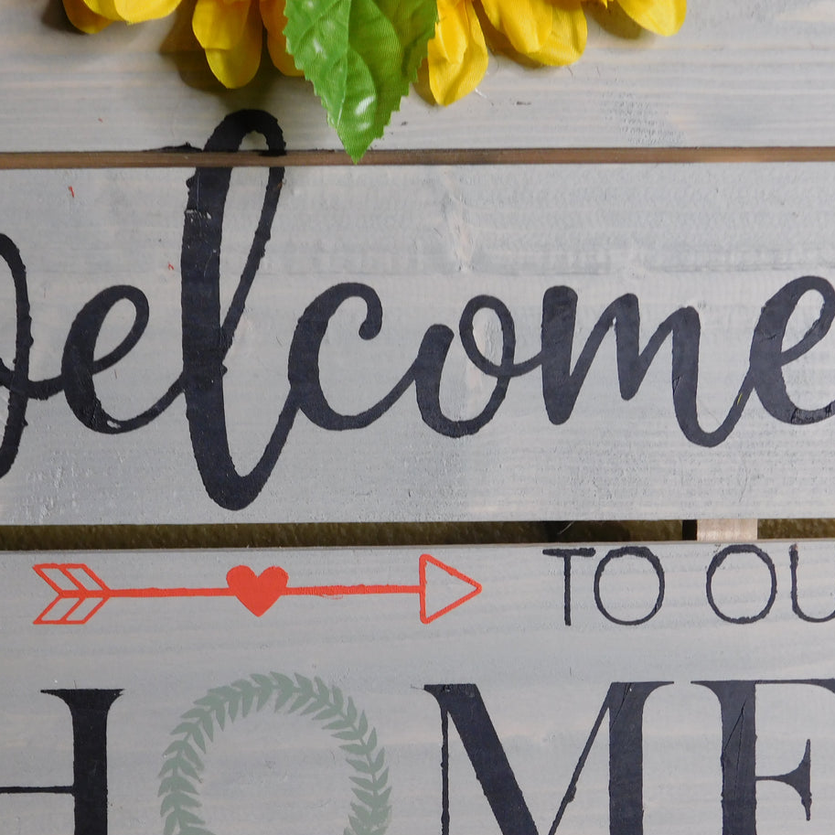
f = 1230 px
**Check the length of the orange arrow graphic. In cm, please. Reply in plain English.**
The object referred to as the orange arrow graphic is roughly 16.7 cm long.

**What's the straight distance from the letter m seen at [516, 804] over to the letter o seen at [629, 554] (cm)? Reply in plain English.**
The actual distance between the letter m seen at [516, 804] and the letter o seen at [629, 554] is close to 10.8 cm.

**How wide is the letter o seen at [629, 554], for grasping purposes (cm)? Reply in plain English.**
The letter o seen at [629, 554] is roughly 3.1 cm across.

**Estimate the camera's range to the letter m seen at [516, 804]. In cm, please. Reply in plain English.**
The estimated depth of the letter m seen at [516, 804] from the camera is 48.4 cm.

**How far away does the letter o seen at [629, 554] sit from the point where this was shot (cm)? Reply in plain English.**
The letter o seen at [629, 554] is at a depth of 48.2 cm.

